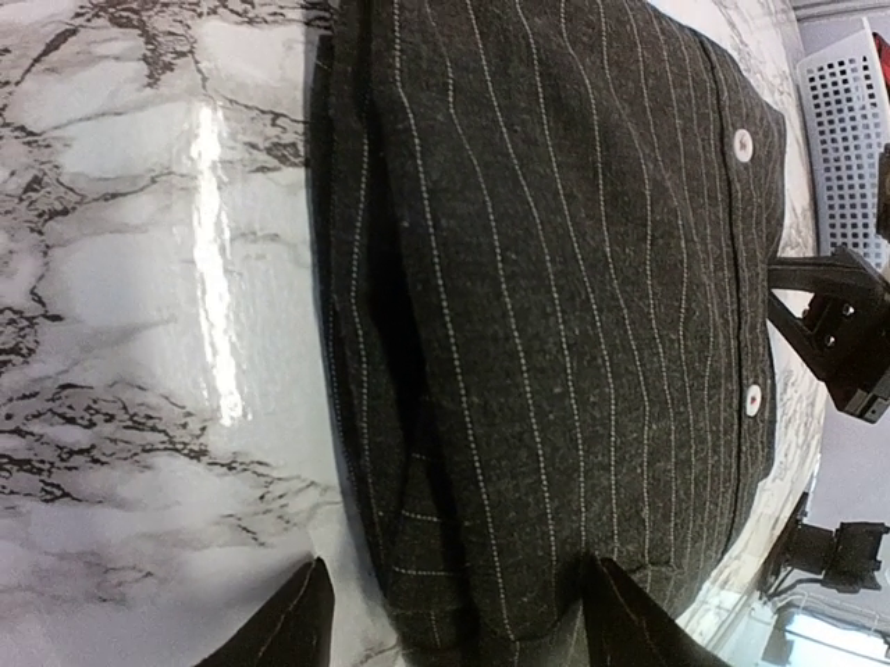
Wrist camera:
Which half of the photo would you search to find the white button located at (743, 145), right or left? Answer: right
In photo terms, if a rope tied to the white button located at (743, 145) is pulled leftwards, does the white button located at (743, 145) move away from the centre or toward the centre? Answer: toward the centre
